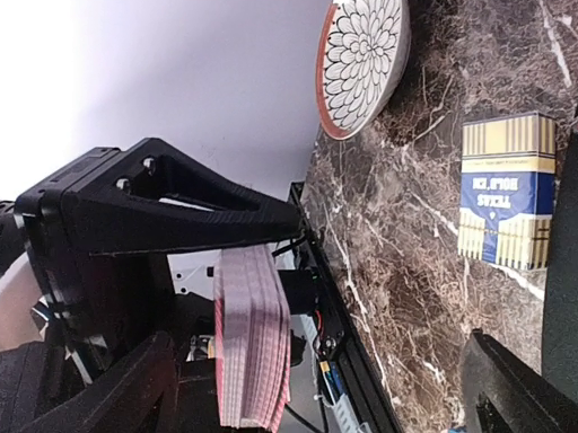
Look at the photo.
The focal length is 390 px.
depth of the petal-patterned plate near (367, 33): 16.6 in
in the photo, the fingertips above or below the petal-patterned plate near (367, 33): below
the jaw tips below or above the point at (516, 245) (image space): below
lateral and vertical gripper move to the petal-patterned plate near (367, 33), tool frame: 2.1 in right, 1.6 in up
